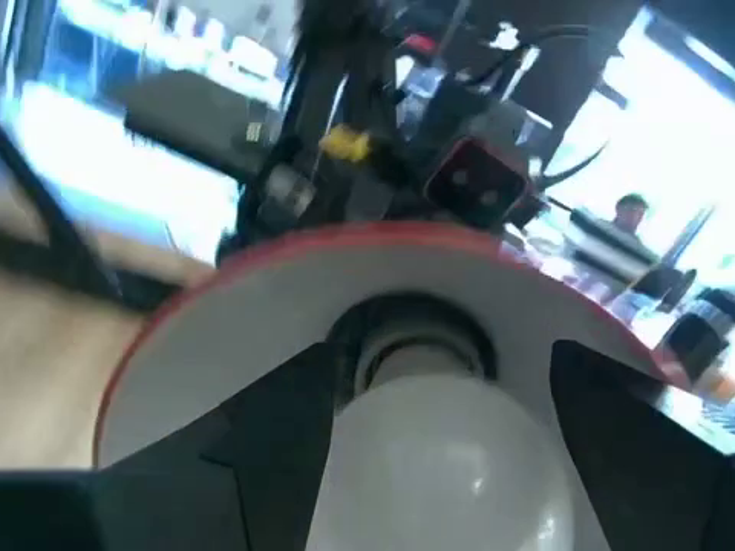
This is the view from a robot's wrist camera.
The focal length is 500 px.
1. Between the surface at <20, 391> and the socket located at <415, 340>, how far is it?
From the socket located at <415, 340> to the surface at <20, 391> it is 42.9 centimeters.
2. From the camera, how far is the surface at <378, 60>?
The estimated depth of the surface at <378, 60> from the camera is 44.5 centimeters.
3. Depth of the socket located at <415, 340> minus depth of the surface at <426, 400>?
Seen from the camera, the socket located at <415, 340> lies further off than the surface at <426, 400> by about 3.4 centimeters.
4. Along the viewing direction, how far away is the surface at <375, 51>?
The surface at <375, 51> appears at a camera distance of 44.6 centimeters.
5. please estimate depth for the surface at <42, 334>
The distance from the camera to the surface at <42, 334> is 50.7 centimeters.
